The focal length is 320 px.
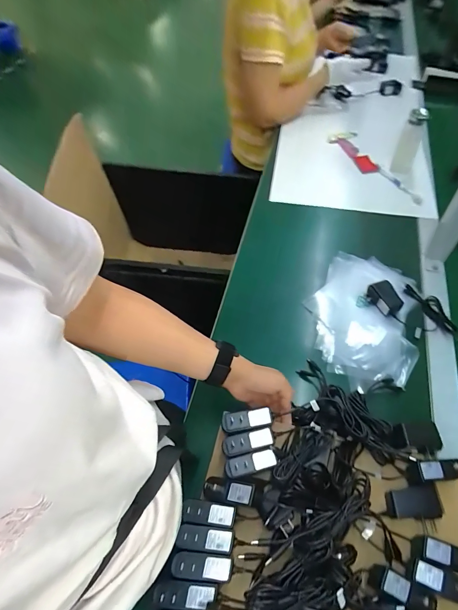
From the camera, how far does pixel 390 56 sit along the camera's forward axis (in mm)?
1335

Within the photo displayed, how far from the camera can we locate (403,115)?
1.17m

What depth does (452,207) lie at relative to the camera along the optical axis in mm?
667

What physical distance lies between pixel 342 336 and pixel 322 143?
679mm

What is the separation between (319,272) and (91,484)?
2.021ft

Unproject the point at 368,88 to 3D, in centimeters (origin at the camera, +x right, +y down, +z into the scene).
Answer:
(48.9, -67.4, 115.1)

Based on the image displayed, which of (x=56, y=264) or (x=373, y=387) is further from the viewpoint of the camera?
(x=373, y=387)

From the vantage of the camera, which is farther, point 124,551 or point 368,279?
point 368,279

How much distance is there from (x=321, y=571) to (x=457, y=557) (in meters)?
0.18

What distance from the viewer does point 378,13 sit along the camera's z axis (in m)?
1.70

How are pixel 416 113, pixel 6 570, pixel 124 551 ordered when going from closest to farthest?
pixel 6 570 → pixel 124 551 → pixel 416 113

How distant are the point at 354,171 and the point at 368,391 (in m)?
0.69

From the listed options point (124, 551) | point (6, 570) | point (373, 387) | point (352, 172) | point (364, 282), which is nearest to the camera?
point (6, 570)

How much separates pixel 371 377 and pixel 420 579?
0.30m

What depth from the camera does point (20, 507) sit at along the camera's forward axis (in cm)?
17.4

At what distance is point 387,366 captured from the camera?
52.1 cm

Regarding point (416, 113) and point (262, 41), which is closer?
point (416, 113)

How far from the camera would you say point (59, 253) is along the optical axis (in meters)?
0.29

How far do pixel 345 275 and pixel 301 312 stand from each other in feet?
0.44

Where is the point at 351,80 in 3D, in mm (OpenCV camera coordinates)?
(403, -646, 1081)

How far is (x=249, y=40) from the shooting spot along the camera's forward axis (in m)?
1.03

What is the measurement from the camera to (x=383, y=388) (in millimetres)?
491

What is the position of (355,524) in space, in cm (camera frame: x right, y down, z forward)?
(17.3, 29.8, 35.0)
